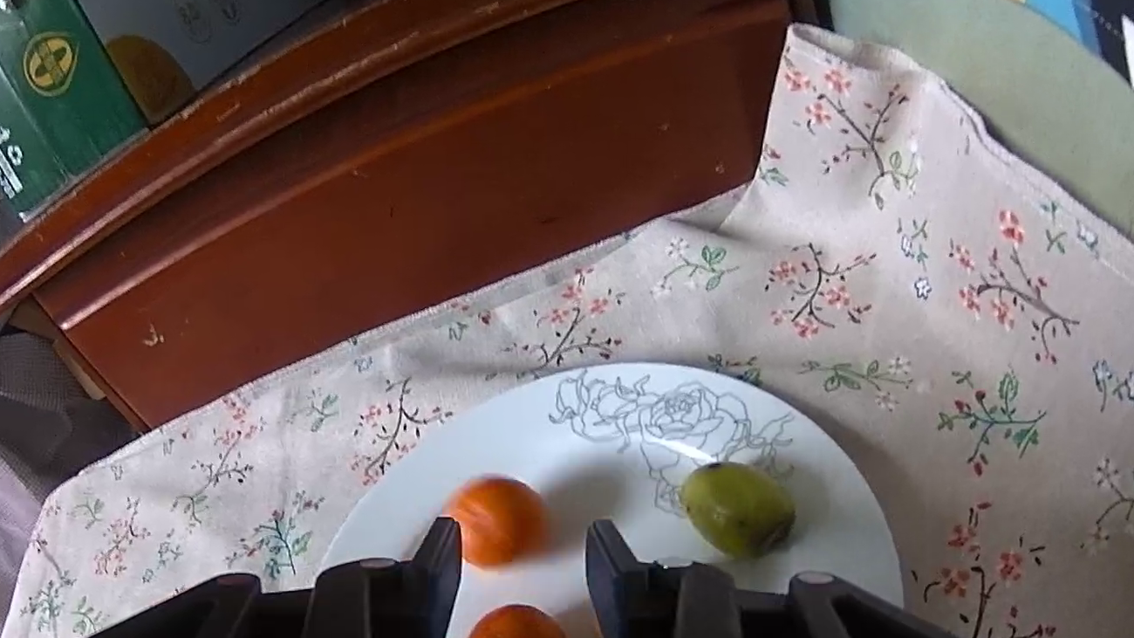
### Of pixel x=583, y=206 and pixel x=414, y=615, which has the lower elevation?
It's pixel x=583, y=206.

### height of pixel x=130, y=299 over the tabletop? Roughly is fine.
Its height is 9 centimetres.

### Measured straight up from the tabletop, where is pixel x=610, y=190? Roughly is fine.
Its height is 3 centimetres.

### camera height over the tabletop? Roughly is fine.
The camera is at 20 centimetres.

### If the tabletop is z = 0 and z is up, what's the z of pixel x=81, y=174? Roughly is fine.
Its height is 16 centimetres.

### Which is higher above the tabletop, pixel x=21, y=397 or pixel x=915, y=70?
It's pixel x=915, y=70.

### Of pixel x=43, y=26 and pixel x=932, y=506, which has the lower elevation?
It's pixel x=932, y=506.

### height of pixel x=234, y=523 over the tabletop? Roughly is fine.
It's 0 centimetres up.

